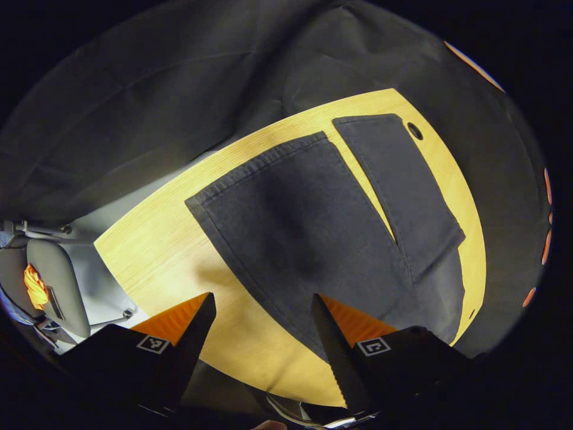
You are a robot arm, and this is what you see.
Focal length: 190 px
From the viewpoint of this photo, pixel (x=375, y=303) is 24.0cm away.
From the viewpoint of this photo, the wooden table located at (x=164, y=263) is 17.8cm away.
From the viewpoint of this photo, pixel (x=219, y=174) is 20.6cm away.
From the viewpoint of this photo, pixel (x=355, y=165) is 26.0cm away.
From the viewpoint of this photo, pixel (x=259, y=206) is 21.3cm away.
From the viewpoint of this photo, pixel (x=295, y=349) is 20.5cm away.
